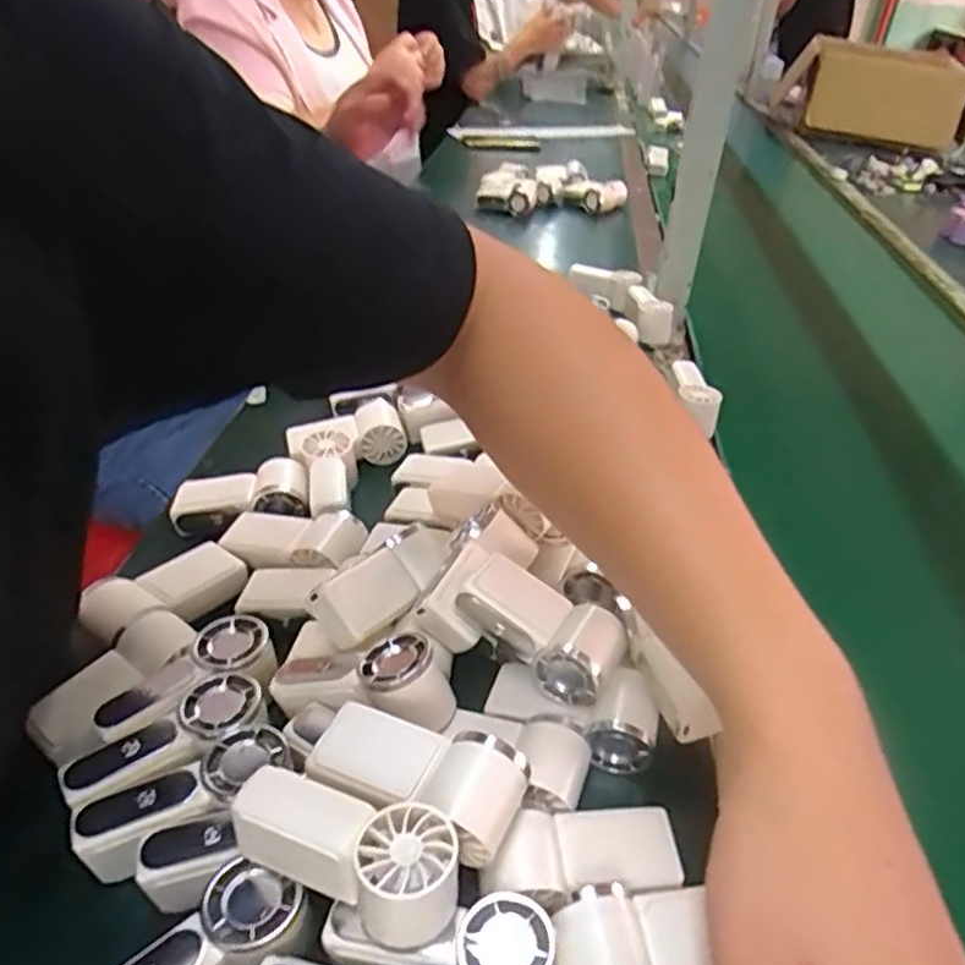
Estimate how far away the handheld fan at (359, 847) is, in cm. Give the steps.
Edges: (235, 836), (458, 890)
Real size ≈ 9.4 cm
Size in pixels = √((458 - 235)² + (890 - 836)²) = 229 px
Focal length ≈ 710 px
Distance = focal length × real size / size in pixels = 710 × 9.4 / 229 = 29.1 cm
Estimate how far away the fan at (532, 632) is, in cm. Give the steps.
Edges: (468, 577), (612, 674)
Real size ≈ 9.6 cm
Size in pixels = √((612 - 468)² + (674 - 577)²) = 174 px
Distance = focal length × real size / size in pixels = 710 × 9.6 / 174 = 39.2 cm
